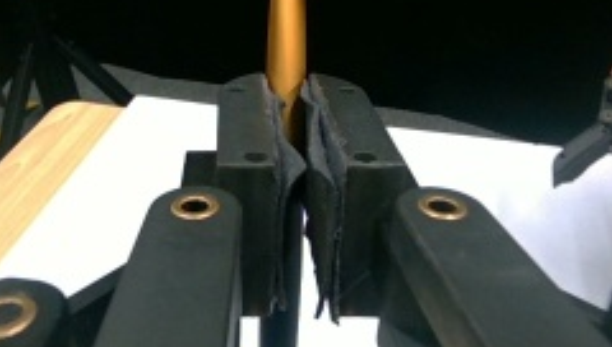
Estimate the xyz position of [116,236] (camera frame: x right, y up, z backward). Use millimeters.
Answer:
(-146, -48, -415)

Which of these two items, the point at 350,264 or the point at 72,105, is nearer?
the point at 350,264

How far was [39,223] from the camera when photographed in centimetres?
42.3

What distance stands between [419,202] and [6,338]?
0.054 metres

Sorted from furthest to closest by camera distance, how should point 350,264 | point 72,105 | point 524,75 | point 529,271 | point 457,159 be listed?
point 524,75 > point 72,105 > point 457,159 > point 350,264 > point 529,271

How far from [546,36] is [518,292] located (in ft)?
2.892

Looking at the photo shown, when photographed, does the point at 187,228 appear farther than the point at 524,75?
No

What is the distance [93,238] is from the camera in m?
0.413

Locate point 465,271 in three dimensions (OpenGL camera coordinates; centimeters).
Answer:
(1.8, -1.1, -6.7)

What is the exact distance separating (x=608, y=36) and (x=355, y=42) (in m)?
0.377

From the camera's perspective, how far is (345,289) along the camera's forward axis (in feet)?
0.295

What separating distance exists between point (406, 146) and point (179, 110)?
221 mm

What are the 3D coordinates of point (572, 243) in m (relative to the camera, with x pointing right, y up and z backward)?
(0.188, -0.049, -0.416)

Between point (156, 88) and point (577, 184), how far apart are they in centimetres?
141.7

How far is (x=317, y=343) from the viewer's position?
1.158ft

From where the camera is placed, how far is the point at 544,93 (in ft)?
2.957

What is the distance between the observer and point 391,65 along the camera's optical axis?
97.6cm

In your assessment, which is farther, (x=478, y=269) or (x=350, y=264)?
(x=350, y=264)

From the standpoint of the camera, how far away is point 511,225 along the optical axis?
428 mm

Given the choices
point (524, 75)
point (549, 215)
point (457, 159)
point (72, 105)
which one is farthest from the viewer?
point (524, 75)

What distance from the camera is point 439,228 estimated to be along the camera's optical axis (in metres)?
0.075

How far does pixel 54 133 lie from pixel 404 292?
0.537 meters

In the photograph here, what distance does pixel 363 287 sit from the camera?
3.56 inches
